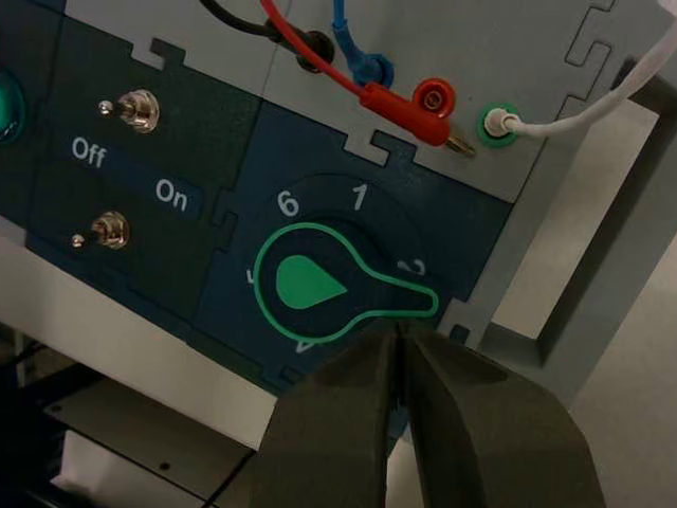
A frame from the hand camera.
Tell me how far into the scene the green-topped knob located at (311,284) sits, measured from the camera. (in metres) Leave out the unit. 0.15
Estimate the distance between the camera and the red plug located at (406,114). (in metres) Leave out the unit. 0.12
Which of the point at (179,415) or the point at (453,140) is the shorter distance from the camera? point at (453,140)
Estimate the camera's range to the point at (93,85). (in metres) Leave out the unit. 0.20
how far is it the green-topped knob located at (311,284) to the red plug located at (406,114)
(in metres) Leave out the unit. 0.06
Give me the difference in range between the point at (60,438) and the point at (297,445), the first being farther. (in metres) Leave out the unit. 0.40
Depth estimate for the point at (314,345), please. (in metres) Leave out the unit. 0.18
